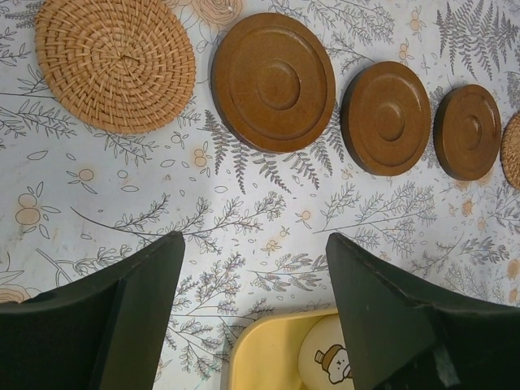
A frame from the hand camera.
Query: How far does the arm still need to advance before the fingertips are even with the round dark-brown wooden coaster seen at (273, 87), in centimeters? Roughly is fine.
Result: About 15cm along the axis.
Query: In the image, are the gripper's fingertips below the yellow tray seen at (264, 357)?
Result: No.
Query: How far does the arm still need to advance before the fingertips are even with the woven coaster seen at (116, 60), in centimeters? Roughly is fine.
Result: About 12cm along the axis.
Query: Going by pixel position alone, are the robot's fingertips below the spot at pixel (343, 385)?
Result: No.
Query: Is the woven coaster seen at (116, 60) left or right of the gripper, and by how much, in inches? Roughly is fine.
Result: Approximately 4in to the left.
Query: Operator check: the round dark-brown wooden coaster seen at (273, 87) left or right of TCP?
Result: Right, as far as I can tell.
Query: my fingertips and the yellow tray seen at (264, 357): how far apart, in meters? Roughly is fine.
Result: That's about 0.17m.
